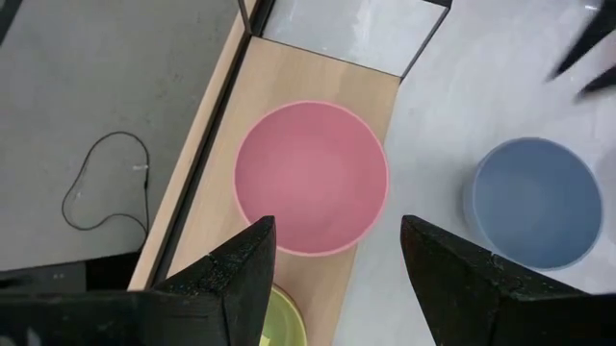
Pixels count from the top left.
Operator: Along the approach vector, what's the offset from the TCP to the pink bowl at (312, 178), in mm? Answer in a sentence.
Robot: Depth-wise, along the approach, the pink bowl lies in front of the fingers by 244 millimeters.
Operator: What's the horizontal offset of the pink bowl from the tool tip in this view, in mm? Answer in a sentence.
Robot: Laterally, the pink bowl lies away from the gripper tips by 9 millimeters to the left.
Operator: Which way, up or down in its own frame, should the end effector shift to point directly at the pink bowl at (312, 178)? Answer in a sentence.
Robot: To aim directly at the pink bowl at (312, 178), the end effector must shift, in its own frame, down.
